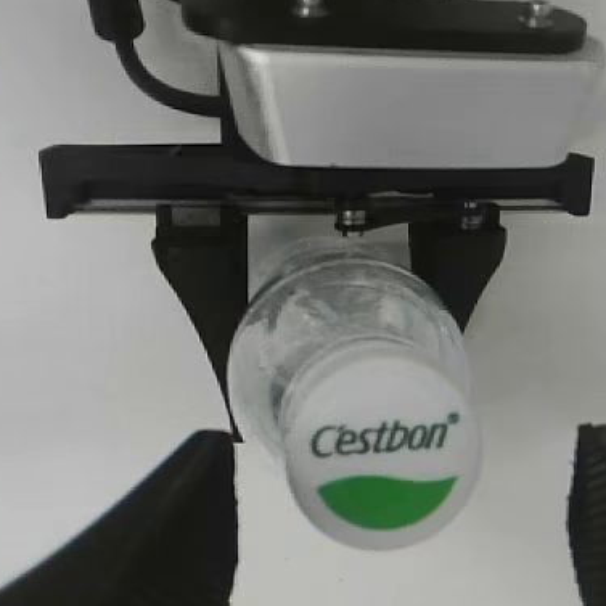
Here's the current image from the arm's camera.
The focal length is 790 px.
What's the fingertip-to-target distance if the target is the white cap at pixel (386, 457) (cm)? around 1.3 centimeters
